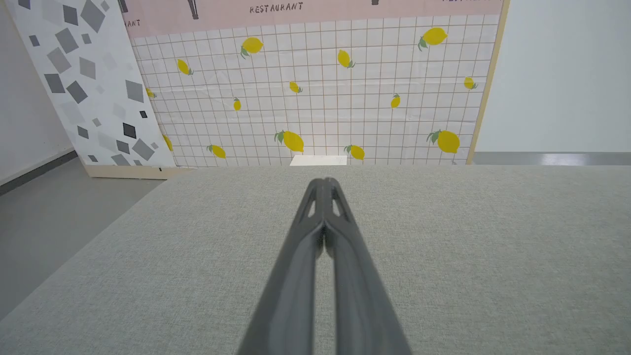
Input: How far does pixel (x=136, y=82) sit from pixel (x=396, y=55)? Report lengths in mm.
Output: 1008
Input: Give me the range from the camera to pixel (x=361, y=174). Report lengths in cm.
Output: 41.3
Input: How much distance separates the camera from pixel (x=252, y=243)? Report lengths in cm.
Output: 28.7
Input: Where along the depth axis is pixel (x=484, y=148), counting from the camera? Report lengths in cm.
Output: 109.6
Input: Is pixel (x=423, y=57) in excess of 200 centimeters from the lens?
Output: no
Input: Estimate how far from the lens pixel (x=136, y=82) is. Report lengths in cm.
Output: 96.5
